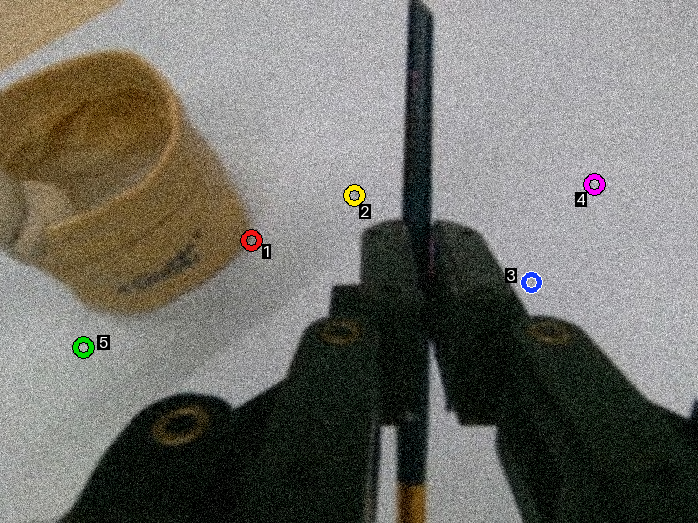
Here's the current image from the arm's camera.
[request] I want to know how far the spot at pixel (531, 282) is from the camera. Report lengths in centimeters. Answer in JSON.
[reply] {"result_cm": 19.7}
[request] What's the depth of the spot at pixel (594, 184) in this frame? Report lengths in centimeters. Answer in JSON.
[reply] {"result_cm": 20.9}
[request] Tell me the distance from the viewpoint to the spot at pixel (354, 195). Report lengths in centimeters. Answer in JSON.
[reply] {"result_cm": 22.3}
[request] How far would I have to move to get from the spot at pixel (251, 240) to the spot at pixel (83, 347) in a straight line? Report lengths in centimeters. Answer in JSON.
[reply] {"result_cm": 8.5}
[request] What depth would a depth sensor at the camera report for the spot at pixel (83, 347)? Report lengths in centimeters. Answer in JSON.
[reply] {"result_cm": 21.3}
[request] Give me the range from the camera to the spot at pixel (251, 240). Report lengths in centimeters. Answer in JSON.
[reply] {"result_cm": 22.2}
